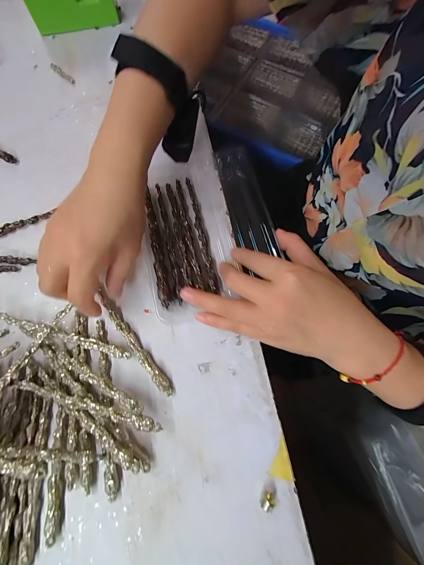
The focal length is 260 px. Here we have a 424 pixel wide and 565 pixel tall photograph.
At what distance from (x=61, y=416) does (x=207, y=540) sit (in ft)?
0.545

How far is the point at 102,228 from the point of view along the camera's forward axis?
20.4 centimetres

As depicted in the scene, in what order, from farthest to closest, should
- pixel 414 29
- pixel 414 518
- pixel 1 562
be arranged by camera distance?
1. pixel 414 518
2. pixel 1 562
3. pixel 414 29

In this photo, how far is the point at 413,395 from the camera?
25.2 centimetres

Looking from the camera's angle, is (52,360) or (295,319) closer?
(295,319)

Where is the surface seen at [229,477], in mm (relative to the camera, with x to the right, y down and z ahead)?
(13, 171, 254)

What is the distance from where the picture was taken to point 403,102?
0.200m

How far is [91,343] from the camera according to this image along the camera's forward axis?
26.2 centimetres

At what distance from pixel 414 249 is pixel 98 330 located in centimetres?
29.1

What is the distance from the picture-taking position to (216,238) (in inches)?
12.11

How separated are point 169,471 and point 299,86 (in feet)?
3.195

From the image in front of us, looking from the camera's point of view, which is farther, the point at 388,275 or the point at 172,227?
the point at 172,227

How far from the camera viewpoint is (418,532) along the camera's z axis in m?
0.448

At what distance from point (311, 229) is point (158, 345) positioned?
0.253 metres

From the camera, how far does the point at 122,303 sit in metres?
0.283

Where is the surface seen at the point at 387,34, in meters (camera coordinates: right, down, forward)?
(0.165, -0.238, 0.244)

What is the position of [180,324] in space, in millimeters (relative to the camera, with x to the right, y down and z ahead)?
(-36, 42, 285)

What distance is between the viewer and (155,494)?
0.819 ft

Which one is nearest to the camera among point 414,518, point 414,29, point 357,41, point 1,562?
point 414,29

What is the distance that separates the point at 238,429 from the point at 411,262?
20.8 cm

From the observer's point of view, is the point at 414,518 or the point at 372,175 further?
the point at 414,518

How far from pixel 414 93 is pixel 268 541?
1.221 ft

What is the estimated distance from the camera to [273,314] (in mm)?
234
